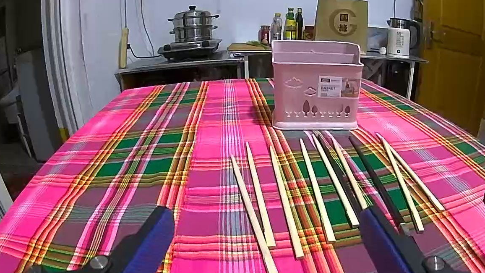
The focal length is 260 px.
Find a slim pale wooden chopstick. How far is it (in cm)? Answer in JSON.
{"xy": [272, 272], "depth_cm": 17.4}
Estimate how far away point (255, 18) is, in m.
1.609
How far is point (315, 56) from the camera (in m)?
0.411
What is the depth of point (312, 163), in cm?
31.8
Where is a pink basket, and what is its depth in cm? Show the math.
Pixel: (316, 75)
Edges: (274, 85), (360, 85)
Span in the image = 360 − 274 = 86 px
Real span ≈ 13.6 cm
Depth = focal length × real span ÷ span in the image = 260 × 13.6 ÷ 86 = 41.1 cm
